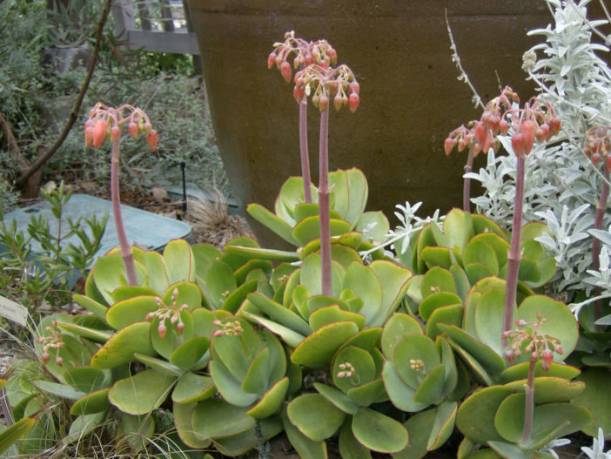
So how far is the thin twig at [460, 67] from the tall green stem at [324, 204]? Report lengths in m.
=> approx. 0.43 m
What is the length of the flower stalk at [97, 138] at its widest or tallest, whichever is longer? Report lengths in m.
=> approx. 0.24 m
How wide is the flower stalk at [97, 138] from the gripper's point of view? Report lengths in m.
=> approx. 0.09 m
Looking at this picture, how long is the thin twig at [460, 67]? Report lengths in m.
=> approx. 0.18 m
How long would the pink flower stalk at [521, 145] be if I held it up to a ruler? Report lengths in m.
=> approx. 0.31 m
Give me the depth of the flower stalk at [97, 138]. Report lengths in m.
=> approx. 1.20 m
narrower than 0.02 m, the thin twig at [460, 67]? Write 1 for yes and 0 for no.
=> 1
